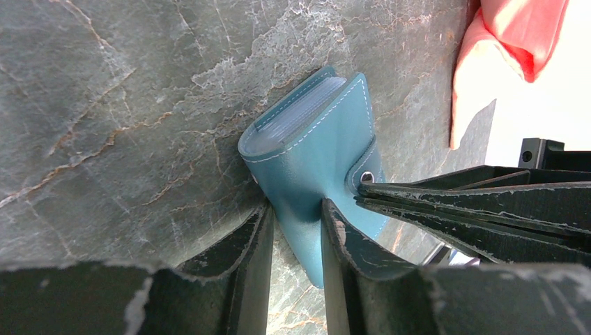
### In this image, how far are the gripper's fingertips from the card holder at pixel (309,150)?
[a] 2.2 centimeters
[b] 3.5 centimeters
b

